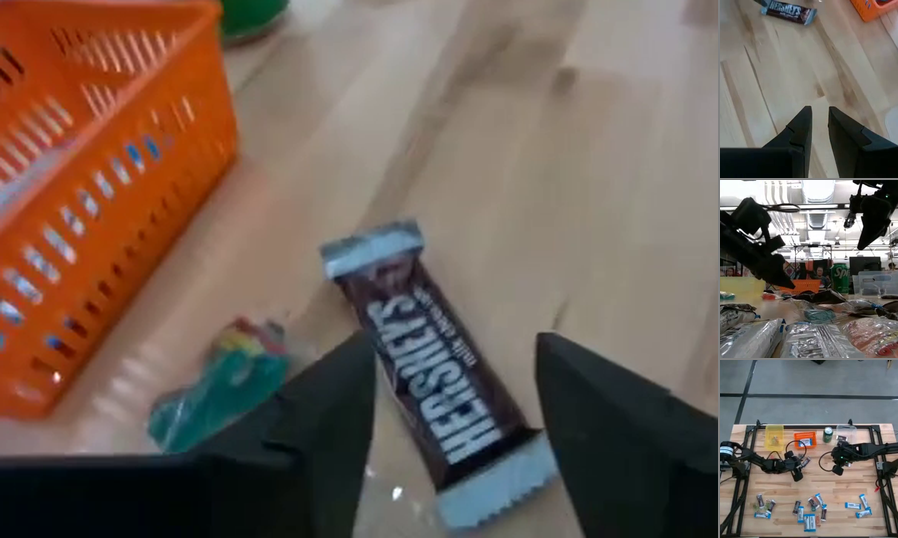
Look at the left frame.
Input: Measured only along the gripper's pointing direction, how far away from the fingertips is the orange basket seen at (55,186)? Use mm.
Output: 33
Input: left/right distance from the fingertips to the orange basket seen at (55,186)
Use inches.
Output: 4.1 left
